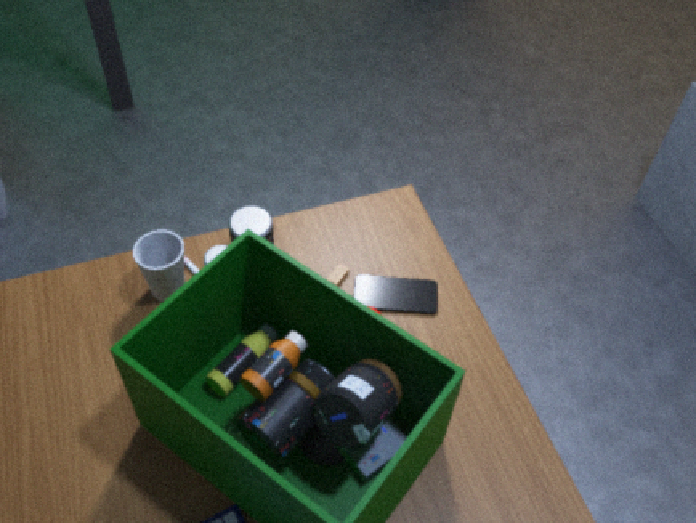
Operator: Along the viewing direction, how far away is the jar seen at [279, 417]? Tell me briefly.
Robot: 0.99 m, roughly.
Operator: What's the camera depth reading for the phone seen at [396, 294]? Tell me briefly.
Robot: Somewhere near 1.30 m.
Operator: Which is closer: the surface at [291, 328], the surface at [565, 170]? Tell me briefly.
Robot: The surface at [291, 328] is closest.
